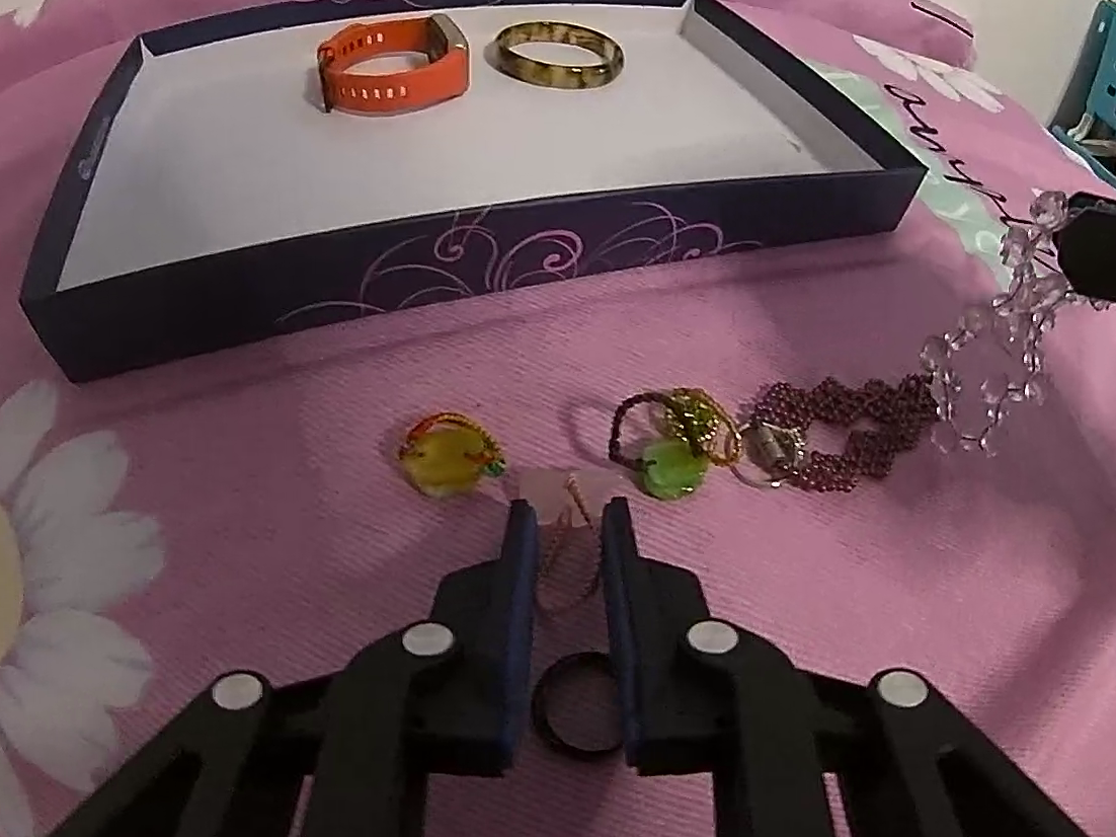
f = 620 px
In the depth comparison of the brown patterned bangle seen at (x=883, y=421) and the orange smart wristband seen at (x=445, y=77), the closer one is the brown patterned bangle.
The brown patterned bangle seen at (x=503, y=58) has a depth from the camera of 25.3cm.
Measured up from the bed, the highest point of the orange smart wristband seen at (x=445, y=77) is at 2.4cm.
